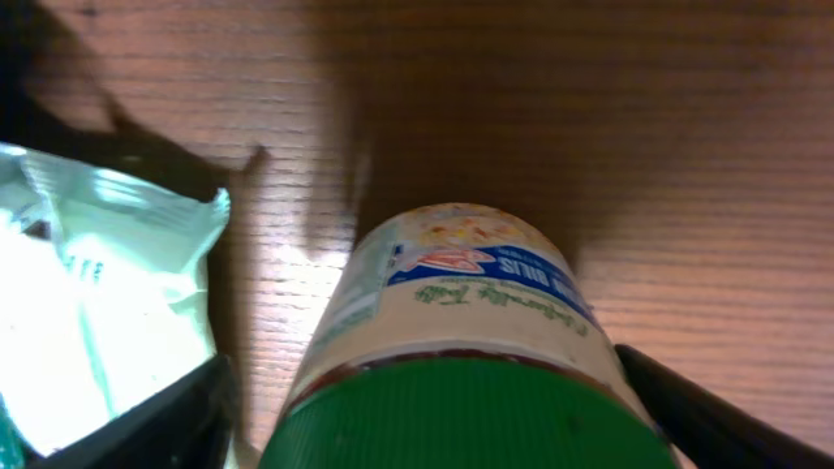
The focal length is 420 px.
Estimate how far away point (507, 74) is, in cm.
9.7
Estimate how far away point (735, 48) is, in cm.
9.1
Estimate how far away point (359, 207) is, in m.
0.113
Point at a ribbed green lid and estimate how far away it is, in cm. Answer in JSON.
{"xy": [438, 412], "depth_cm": 5.1}
